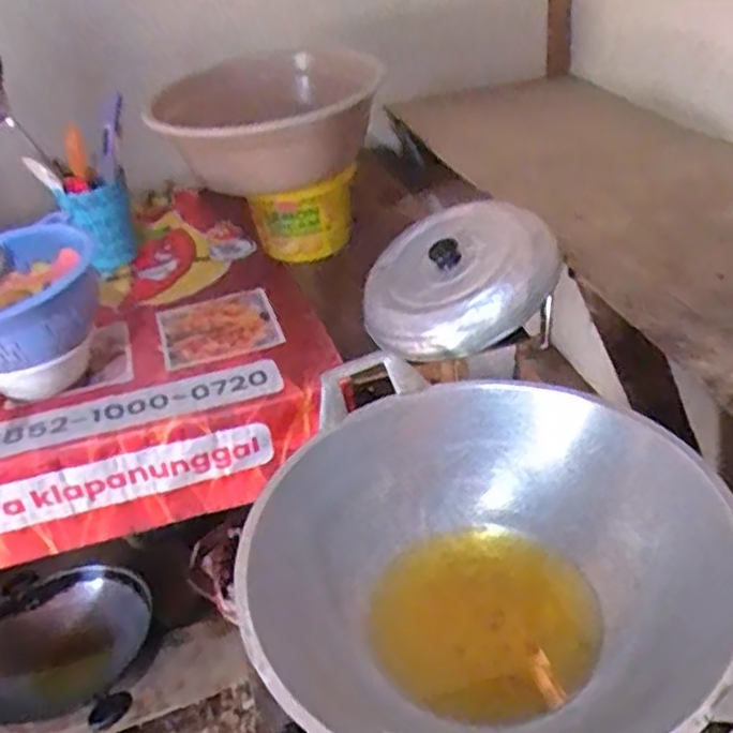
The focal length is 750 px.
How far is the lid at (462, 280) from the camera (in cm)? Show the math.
Opposite edges: (365, 280), (558, 280)
Actual size ≈ 23.9 cm
Size in pixels = 558 - 365 = 193 px
Depth = focal length * actual size / size in pixels = 750 * 23.9 / 193 = 92.9 cm
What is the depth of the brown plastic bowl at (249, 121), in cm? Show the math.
Opposite edges: (142, 117), (382, 78)
Actual size ≈ 34.8 cm
Size in pixels = sqrt((382 - 142)^2 + (117 - 78)^2) = 243 px
Depth = focal length * actual size / size in pixels = 750 * 34.8 / 243 = 107.4 cm
